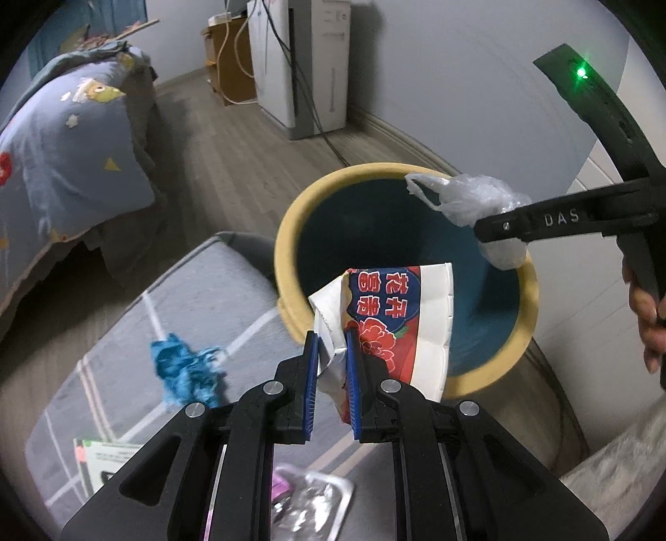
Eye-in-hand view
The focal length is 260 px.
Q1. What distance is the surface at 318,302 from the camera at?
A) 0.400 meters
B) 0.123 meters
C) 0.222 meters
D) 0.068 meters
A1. B

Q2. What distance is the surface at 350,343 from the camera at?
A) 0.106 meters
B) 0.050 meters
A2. A

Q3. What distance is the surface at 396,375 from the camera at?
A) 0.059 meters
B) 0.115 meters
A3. B

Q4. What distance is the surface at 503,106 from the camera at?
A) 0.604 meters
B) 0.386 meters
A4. B

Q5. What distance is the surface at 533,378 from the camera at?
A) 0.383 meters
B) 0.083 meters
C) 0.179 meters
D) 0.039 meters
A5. A

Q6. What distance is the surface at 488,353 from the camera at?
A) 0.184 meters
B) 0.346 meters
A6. A

